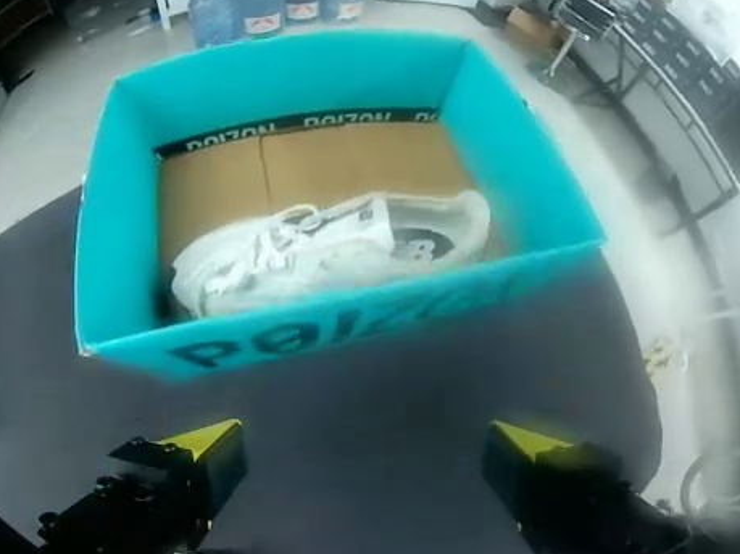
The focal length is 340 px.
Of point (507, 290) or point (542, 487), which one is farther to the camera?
point (507, 290)

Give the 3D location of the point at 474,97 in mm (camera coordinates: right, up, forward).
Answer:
(127, 223, 363)

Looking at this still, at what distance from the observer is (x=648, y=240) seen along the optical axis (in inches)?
61.69

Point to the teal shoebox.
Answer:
(334, 318)

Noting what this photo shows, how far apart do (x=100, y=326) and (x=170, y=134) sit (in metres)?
0.267

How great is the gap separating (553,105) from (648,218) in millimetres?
972

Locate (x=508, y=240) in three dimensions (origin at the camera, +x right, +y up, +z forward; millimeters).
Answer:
(164, 45, 380)

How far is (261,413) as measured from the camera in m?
0.294

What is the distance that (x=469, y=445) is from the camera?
0.312m

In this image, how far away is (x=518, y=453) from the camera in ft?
0.258

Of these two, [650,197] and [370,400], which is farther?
[650,197]

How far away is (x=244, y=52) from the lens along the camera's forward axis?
0.903 feet

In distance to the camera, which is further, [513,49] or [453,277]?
[513,49]

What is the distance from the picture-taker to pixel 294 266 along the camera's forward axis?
0.253 meters

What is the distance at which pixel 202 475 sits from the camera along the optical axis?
0.232 ft

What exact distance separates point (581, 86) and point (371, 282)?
2.965 m

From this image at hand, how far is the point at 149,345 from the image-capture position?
17.0 cm

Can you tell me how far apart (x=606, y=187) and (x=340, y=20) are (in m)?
1.978
